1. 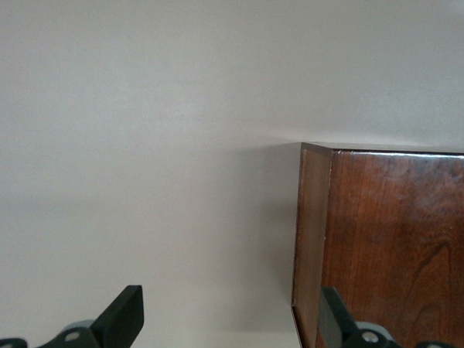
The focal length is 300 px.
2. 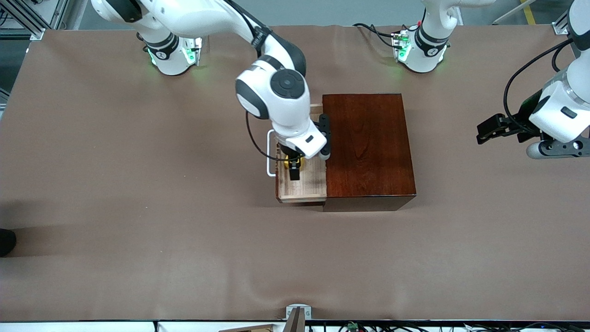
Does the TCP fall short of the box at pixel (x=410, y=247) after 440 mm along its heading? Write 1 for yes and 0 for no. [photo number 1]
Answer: 0
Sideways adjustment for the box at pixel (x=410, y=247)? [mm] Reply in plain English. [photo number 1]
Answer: 218 mm to the right, approximately.
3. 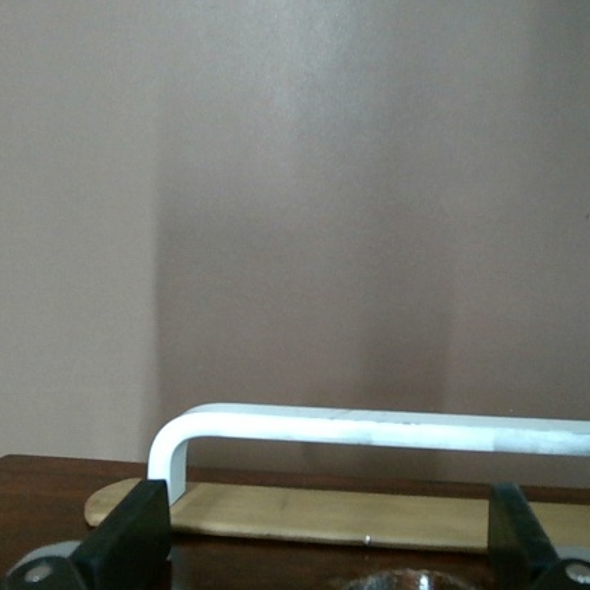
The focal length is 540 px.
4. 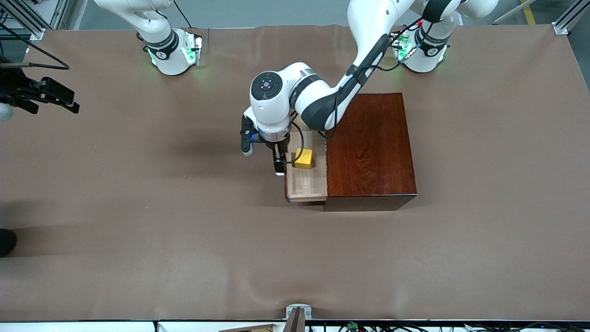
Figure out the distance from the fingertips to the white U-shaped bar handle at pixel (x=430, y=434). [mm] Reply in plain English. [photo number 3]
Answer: 42 mm from the fingertips.
